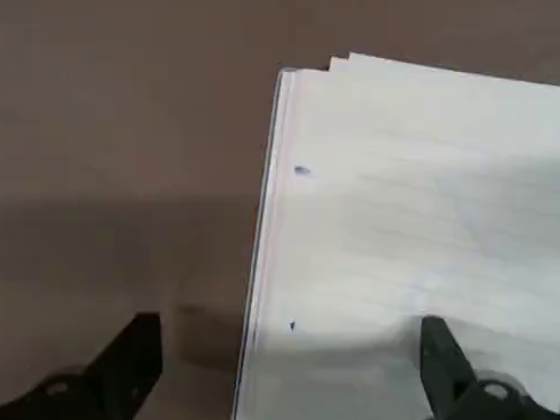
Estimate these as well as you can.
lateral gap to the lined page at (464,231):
right: 56 millimetres
